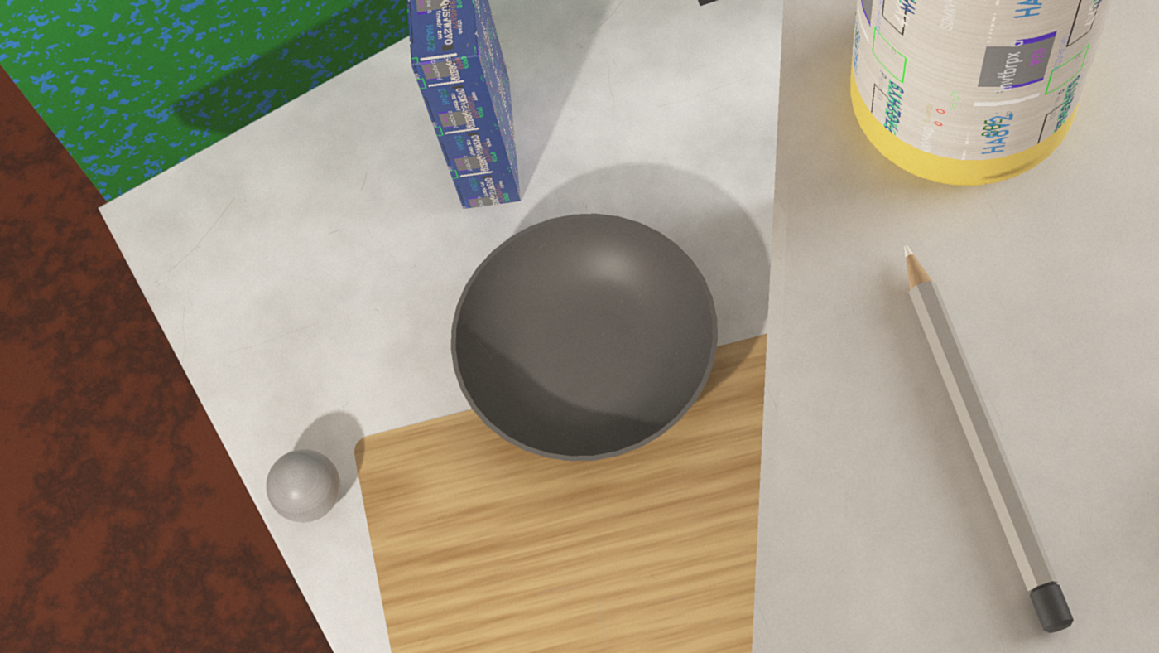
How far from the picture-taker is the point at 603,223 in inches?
40.43

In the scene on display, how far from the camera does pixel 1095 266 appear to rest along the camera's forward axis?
46.1 cm

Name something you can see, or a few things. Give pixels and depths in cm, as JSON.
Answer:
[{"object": "box", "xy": [466, 96], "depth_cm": 96.0}, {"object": "pencil", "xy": [988, 451], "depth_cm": 43.6}]

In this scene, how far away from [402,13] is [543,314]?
1.276 feet

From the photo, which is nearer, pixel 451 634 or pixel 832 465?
pixel 832 465

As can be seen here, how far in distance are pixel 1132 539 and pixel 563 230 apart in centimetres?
63.1

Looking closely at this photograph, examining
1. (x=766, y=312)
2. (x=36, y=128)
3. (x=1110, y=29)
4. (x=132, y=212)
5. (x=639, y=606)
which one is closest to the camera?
(x=1110, y=29)

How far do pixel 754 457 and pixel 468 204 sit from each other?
248 millimetres

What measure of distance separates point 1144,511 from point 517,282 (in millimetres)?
637

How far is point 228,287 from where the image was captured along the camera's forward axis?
1079 millimetres

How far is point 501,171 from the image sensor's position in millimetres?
1043

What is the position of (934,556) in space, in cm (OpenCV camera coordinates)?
(9.2, 5.9, 43.4)

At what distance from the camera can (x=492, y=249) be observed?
3.510ft

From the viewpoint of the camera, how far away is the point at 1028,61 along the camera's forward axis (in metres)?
0.416

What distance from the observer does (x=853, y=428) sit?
45.0 centimetres

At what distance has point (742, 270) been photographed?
1046 millimetres

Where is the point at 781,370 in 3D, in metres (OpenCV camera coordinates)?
(0.055, 0.012, 0.458)

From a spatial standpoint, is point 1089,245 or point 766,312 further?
point 766,312
